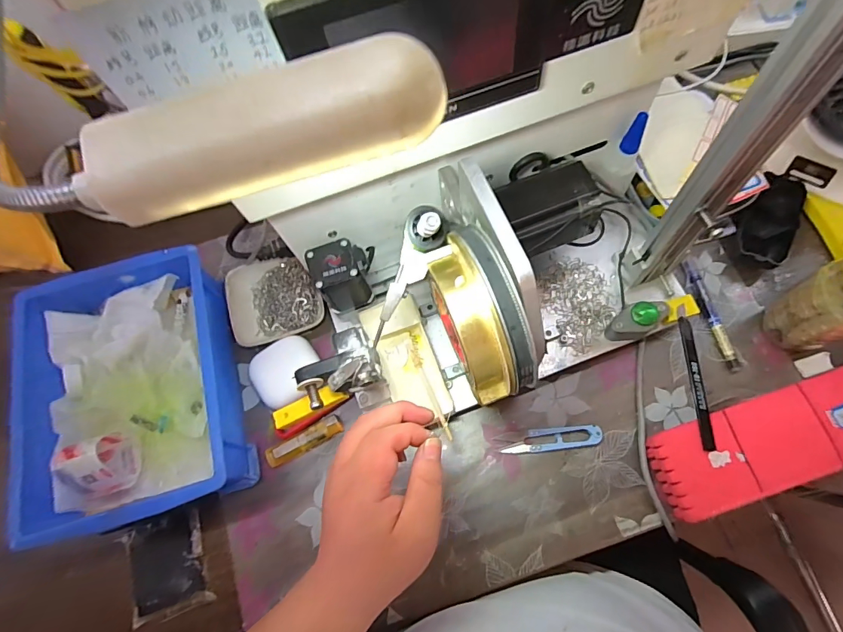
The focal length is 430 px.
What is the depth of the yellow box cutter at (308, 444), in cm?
42.6
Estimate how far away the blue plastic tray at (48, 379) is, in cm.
42.1
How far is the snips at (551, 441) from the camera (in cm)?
42.2
